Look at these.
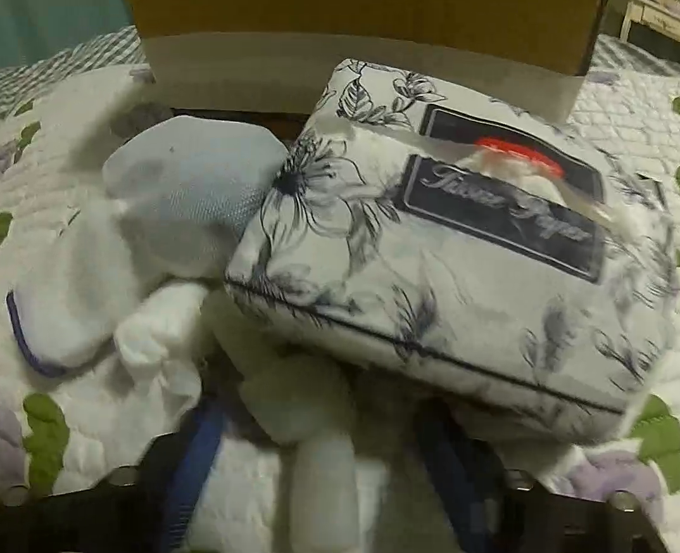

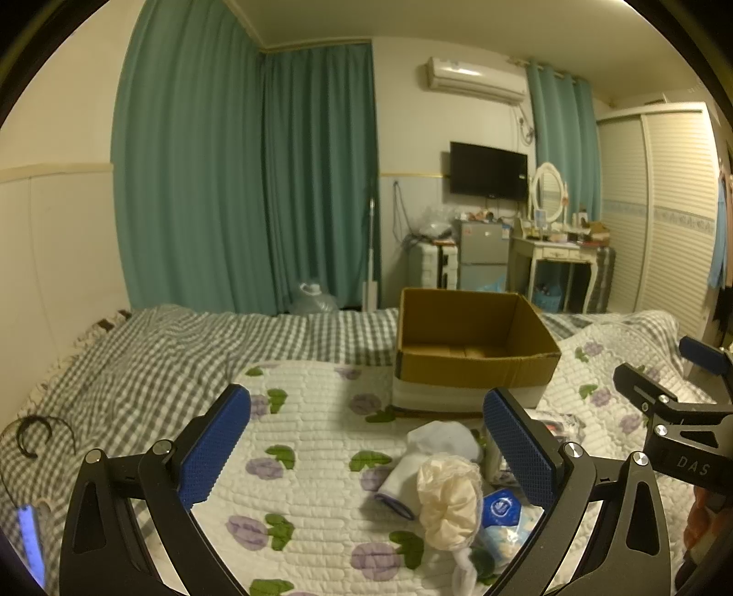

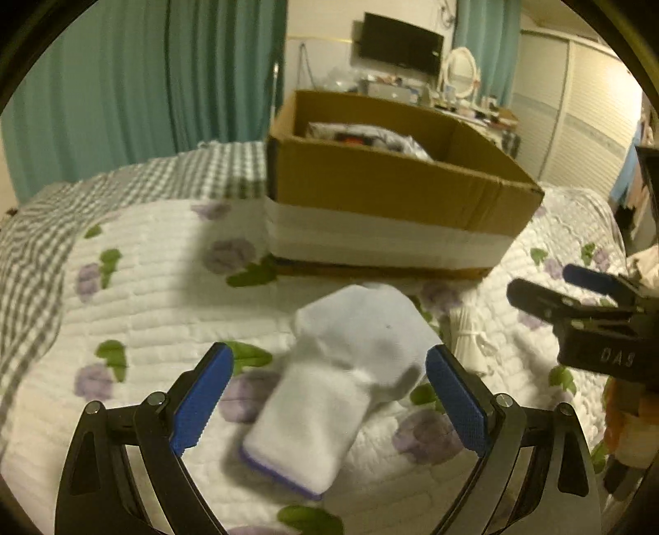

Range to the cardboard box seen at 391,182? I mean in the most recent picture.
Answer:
13.2 cm
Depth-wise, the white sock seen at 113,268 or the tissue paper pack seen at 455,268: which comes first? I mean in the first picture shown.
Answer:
the tissue paper pack
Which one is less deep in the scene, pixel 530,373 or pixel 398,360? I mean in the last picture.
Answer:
pixel 398,360
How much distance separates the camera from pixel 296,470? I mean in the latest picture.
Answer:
8.9 cm
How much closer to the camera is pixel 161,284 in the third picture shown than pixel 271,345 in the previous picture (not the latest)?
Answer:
33.6 cm
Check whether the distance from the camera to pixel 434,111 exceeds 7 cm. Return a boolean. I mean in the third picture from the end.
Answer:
true
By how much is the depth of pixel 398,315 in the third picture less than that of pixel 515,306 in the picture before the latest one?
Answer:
32.2 cm
